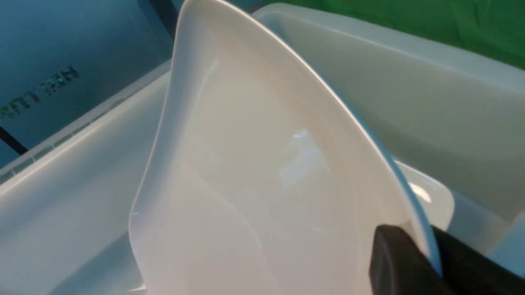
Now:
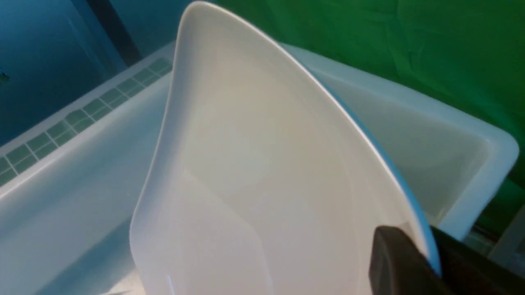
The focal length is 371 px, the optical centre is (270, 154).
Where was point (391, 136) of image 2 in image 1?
[452, 115]
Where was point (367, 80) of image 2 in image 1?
[422, 46]
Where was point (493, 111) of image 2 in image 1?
out of view
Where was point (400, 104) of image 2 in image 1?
[463, 73]
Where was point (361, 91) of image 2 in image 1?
[413, 60]
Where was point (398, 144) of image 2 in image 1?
[461, 126]
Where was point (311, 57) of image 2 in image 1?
[355, 25]
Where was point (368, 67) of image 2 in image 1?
[423, 31]
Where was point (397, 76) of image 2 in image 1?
[460, 40]
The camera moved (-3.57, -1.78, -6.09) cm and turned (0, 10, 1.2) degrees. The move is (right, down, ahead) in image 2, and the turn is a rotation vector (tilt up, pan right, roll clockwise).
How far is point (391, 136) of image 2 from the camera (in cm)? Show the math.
In image 1: (452, 115)
Lens distortion: small
With the camera's turn undone = (452, 115) rotated by (0, -10, -1.2) degrees = (377, 115)
Parallax in y = 115 - 136 = -21 px
Pixels from centre = 115 - 154 = -39 px
Depth = (focal length * move down - pixels from centre * move ahead) / parallax = (371 * (-1.78) - (-39) * (-6.09)) / (-21) = (-660.38 - 237.51) / (-21) = -897.89 / (-21) = 42.8 cm
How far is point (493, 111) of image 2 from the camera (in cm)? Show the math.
In image 1: out of view, so can't triangulate
Estimated depth ≈ 36.5 cm
